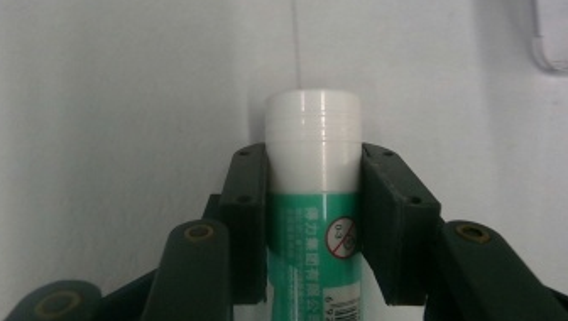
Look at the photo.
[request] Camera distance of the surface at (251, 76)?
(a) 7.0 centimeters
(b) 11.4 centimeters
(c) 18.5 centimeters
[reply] b
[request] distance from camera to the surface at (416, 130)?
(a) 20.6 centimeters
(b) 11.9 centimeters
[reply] b
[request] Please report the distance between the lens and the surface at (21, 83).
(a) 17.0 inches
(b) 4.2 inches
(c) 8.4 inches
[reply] b
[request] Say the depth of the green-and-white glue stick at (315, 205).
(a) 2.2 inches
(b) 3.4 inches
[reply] b
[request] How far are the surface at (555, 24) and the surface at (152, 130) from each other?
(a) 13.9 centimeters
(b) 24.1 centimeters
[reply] a
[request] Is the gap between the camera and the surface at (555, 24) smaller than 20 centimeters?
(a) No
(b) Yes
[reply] b
